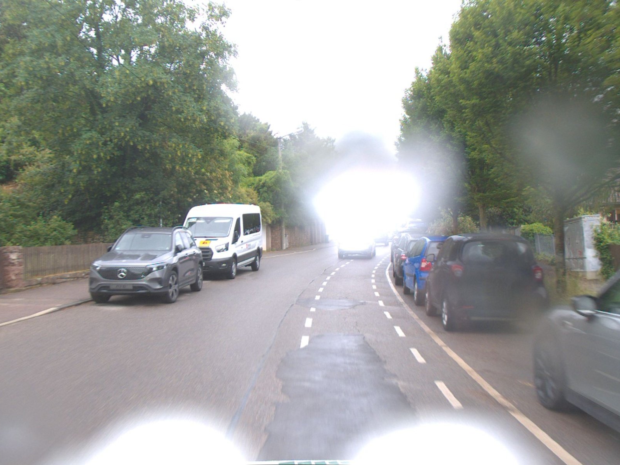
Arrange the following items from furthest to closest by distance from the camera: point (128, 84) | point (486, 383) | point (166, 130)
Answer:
point (166, 130)
point (128, 84)
point (486, 383)

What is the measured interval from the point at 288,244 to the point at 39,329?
4007cm

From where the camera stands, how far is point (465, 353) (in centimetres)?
831

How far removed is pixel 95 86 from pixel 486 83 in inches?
717

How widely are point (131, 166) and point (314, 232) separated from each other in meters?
40.8

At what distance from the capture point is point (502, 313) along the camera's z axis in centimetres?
998

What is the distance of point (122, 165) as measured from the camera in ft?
86.9

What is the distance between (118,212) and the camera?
2569cm

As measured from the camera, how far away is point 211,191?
29.3 metres

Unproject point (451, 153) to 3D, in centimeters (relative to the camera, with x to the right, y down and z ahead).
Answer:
(445, -238, 1978)

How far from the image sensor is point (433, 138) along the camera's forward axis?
19.7m

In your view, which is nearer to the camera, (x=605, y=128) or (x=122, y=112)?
(x=605, y=128)

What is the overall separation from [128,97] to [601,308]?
20631 mm

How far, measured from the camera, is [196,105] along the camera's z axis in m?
24.4

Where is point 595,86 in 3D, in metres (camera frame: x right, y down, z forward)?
(4.87, -2.38, 10.79)

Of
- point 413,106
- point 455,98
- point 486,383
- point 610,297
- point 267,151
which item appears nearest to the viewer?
point 610,297

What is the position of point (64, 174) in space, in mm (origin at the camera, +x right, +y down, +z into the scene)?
(-10475, -2346, 26427)

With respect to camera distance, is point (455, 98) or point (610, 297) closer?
point (610, 297)

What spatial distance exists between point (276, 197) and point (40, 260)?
3251 cm

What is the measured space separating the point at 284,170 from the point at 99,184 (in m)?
24.6

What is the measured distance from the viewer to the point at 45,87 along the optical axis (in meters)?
24.8

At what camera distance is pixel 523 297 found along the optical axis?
32.8 feet

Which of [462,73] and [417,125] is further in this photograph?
[417,125]
